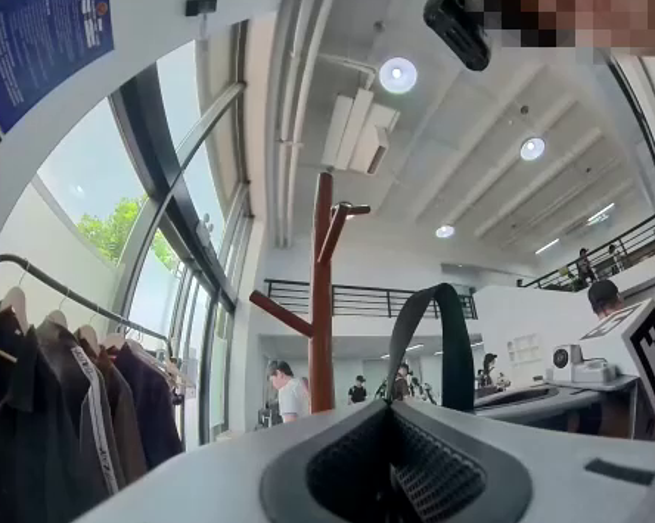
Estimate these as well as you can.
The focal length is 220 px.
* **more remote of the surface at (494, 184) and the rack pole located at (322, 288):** surface at (494, 184)
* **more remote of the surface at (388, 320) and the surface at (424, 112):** surface at (388, 320)
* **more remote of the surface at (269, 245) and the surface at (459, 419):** surface at (269, 245)
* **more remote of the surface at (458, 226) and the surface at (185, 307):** surface at (458, 226)
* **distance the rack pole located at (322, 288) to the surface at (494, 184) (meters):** 6.31
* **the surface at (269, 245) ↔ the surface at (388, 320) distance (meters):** 3.34
